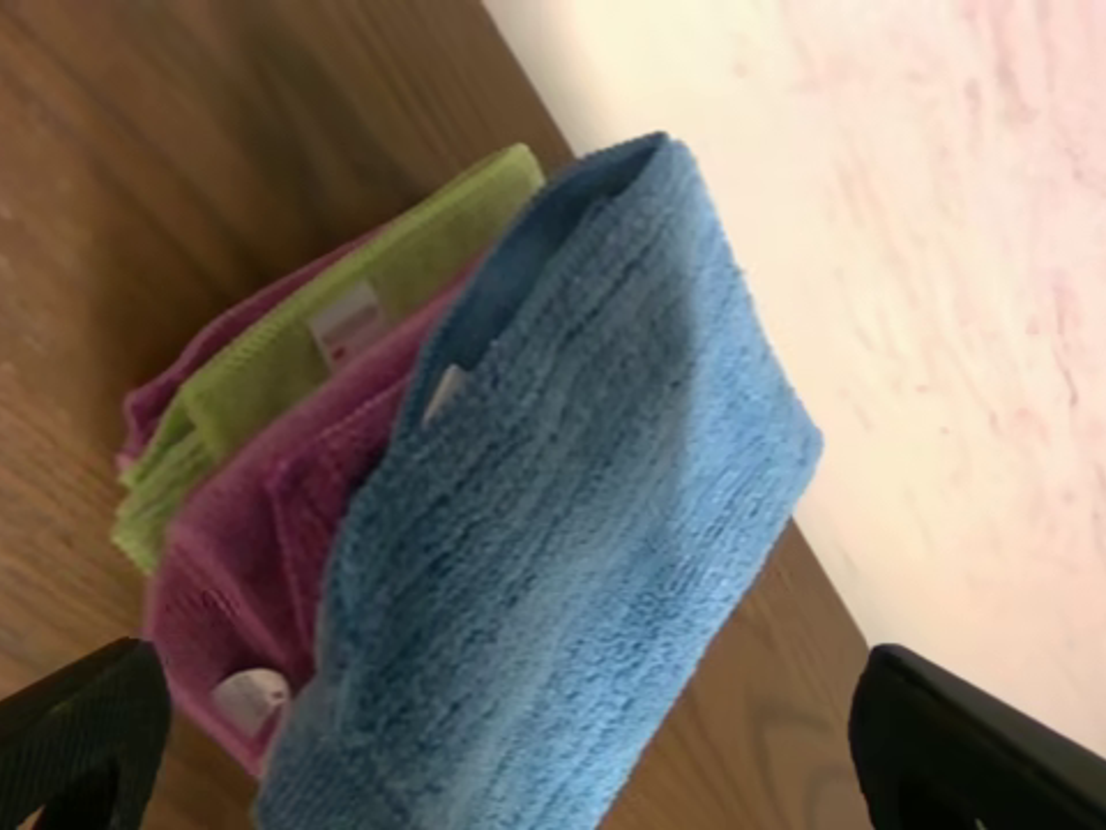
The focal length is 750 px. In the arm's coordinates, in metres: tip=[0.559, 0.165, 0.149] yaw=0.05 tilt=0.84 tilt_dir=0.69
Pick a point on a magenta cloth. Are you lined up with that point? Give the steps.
Magenta cloth: at (250, 540)
Spot straight below the gripper: (219, 567)
Offset right in the picture: about 0.005 m
Offset up in the picture: about 0.006 m
Picture right, in the arm's axes = (cos(yaw), sin(yaw)) = (cos(0.05), sin(0.05)) = (0.999, 0.050)
Picture up, in the arm's axes = (-sin(yaw), cos(yaw)) = (-0.050, 0.999)
Move = offset right * picture right + offset up * picture up = 0.005 * (0.999, 0.050) + 0.006 * (-0.050, 0.999) = (0.005, 0.006) m
Target = tip + move = (0.559, 0.165) + (0.005, 0.006) = (0.564, 0.171) m
Distance to move = sqrt(0.005^2 + 0.006^2) = 0.008 m
Lined up (within 0.02 m)? 0.008 < 0.02, so yes
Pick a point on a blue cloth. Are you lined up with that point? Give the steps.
Blue cloth: at (567, 519)
Spot straight below the gripper: (219, 567)
Offset right in the picture: about 0.058 m
Offset up in the picture: about 0.011 m
Picture right, in the arm's axes = (cos(yaw), sin(yaw)) = (cos(0.05), sin(0.05)) = (0.999, 0.050)
Picture up, in the arm's axes = (-sin(yaw), cos(yaw)) = (-0.050, 0.999)
Move = offset right * picture right + offset up * picture up = 0.058 * (0.999, 0.050) + 0.011 * (-0.050, 0.999) = (0.057, 0.014) m
Target = tip + move = (0.559, 0.165) + (0.057, 0.014) = (0.616, 0.179) m
Distance to move = sqrt(0.057^2 + 0.014^2) = 0.059 m
Lined up (within 0.02 m)? 0.059 >= 0.02, so no
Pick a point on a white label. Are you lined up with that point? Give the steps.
White label: at (351, 323)
Spot straight below the gripper: (219, 567)
Offset right in the picture: about 0.037 m
Offset up in the picture: about 0.057 m
Picture right, in the arm's axes = (cos(yaw), sin(yaw)) = (cos(0.05), sin(0.05)) = (0.999, 0.050)
Picture up, in the arm's axes = (-sin(yaw), cos(yaw)) = (-0.050, 0.999)
Move = offset right * picture right + offset up * picture up = 0.037 * (0.999, 0.050) + 0.057 * (-0.050, 0.999) = (0.034, 0.059) m
Target = tip + move = (0.559, 0.165) + (0.034, 0.059) = (0.593, 0.224) m
Distance to move = sqrt(0.034^2 + 0.059^2) = 0.068 m
Lined up (within 0.02 m)? 0.068 >= 0.02, so no
